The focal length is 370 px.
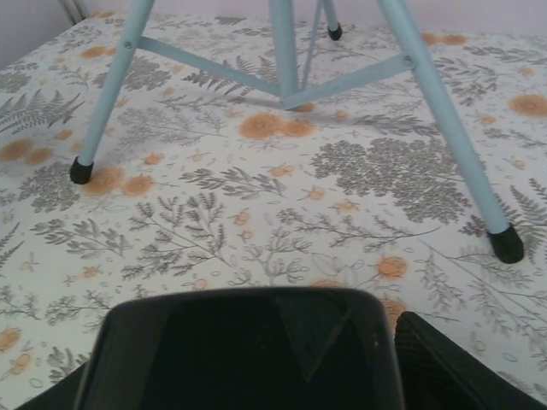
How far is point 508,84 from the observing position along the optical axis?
0.398 metres

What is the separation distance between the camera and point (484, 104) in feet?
1.246

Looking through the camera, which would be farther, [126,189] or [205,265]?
[126,189]

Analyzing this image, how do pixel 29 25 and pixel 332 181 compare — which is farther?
pixel 29 25

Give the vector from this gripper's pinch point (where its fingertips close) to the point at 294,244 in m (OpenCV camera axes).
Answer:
(0.014, -0.003, 0.197)

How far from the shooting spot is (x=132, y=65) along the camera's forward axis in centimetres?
53.7

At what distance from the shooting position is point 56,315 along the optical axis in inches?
10.83

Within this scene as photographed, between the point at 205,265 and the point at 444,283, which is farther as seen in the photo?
the point at 205,265

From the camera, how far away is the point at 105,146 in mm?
411

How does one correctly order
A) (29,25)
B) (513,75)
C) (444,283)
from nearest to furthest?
(444,283) < (513,75) < (29,25)

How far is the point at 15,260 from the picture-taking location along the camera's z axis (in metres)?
0.316

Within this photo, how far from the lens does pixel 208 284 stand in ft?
0.908

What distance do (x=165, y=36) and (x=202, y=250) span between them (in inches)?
17.50

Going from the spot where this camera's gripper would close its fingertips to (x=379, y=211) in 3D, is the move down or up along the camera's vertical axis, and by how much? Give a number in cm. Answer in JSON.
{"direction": "up", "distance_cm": 2.9}

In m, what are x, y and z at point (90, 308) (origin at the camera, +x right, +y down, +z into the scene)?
(-0.138, 0.078, 0.275)

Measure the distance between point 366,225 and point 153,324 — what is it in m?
0.250

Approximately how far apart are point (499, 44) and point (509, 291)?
358mm

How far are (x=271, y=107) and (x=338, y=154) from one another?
0.113 meters

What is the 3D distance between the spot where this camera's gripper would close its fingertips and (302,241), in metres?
0.199

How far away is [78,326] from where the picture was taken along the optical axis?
266 millimetres

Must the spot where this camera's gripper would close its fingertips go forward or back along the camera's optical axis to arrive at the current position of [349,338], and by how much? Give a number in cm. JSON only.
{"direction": "back", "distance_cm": 3.1}

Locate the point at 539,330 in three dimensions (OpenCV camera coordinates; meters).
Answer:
(0.167, 0.078, 0.225)

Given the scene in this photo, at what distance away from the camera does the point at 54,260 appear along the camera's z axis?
1.018 ft

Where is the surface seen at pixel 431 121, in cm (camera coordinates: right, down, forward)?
(16.1, -8.5, 37.2)

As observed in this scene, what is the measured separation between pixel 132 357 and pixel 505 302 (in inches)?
10.00

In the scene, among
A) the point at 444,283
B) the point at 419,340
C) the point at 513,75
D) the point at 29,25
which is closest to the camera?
the point at 419,340

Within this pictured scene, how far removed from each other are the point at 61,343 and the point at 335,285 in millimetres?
200
